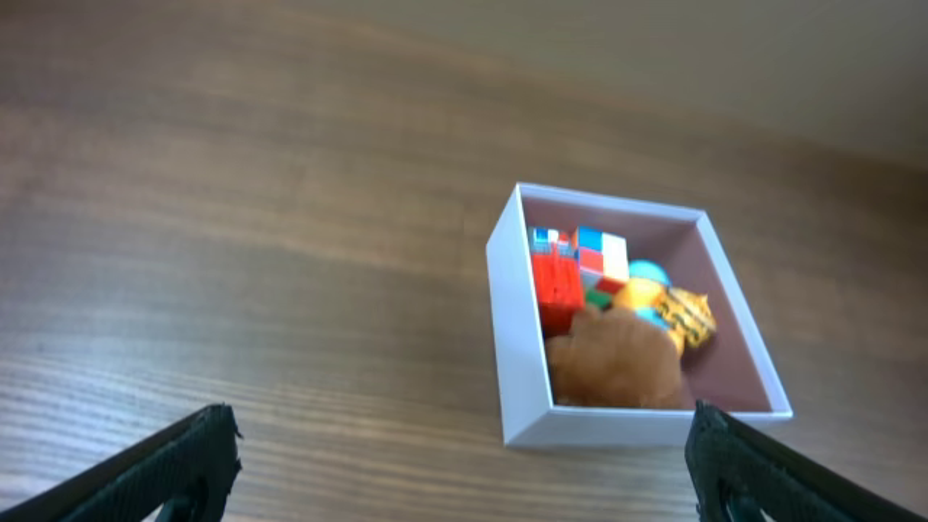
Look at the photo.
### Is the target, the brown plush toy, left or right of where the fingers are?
Right, that's it.

